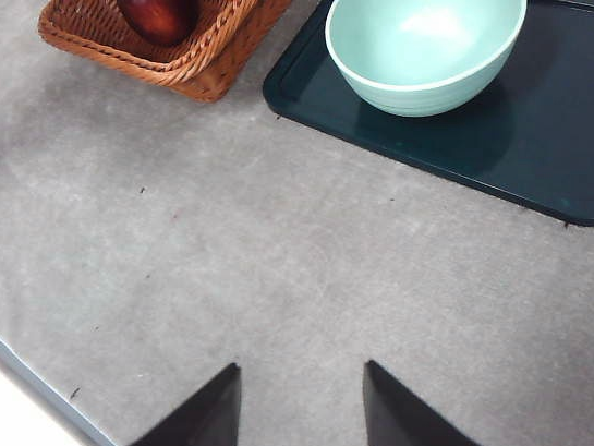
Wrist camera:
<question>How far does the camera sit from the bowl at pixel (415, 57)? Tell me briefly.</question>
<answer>14.1 inches.</answer>
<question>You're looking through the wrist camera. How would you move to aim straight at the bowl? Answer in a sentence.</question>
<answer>You'd go 3.3 inches to the right and 3.1 inches up.</answer>
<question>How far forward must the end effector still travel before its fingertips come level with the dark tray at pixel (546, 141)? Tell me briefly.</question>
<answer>8.2 inches more.</answer>
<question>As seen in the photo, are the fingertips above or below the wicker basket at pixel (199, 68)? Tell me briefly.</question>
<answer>The fingertips appear below the wicker basket at pixel (199, 68) in the photo.</answer>
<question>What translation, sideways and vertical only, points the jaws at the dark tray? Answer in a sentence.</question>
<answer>The move is 6.0 inches to the right and 1.2 inches up.</answer>
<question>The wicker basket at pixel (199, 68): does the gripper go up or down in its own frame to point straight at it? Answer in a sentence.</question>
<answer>To aim directly at the wicker basket at pixel (199, 68), the end effector must shift, in its own frame, up.</answer>
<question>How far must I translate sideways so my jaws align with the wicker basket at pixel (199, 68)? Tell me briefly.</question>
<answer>Estimate: 2.7 inches to the left.</answer>
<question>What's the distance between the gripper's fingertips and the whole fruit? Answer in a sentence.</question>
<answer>I estimate 15.0 inches.</answer>
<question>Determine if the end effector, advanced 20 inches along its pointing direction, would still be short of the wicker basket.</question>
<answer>No</answer>
